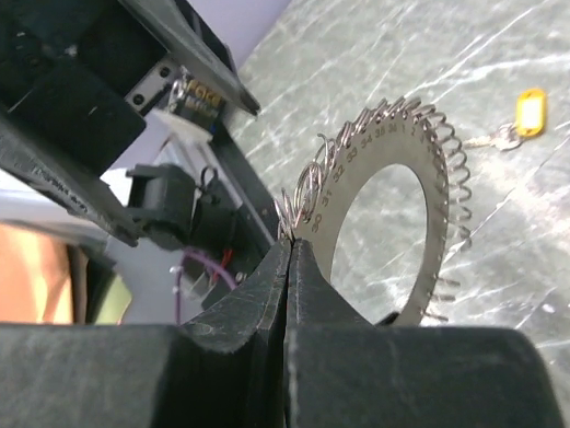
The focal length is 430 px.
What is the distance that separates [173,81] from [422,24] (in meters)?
0.371

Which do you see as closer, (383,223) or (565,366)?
(565,366)

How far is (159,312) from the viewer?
0.639 metres

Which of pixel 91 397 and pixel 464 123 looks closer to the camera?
pixel 91 397

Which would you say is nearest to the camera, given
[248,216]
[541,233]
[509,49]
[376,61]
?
[541,233]

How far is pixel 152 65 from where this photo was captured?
8.79 inches

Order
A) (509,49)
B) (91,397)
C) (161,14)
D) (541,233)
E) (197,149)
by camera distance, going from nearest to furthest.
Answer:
(91,397) → (161,14) → (541,233) → (509,49) → (197,149)

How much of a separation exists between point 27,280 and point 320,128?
0.650 m

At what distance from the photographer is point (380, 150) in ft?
0.557

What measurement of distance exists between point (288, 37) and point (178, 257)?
377 mm

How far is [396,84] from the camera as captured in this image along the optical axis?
483mm

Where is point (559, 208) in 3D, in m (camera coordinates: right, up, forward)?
(0.218, 0.004, 0.329)

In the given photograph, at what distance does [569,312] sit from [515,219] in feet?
0.269

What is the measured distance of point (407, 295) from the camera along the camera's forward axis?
39.3cm

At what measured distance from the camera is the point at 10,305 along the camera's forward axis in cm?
82.2

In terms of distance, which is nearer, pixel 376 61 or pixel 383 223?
pixel 383 223

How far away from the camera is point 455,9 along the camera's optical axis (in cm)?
46.1

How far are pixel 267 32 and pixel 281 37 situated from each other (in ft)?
0.272

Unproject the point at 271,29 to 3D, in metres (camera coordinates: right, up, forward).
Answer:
(-0.022, 0.307, 0.703)

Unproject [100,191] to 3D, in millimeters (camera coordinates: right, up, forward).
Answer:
(-76, 10, 181)

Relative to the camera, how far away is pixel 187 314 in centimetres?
59.2

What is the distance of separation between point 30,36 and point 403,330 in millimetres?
218

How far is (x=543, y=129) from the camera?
1.167ft
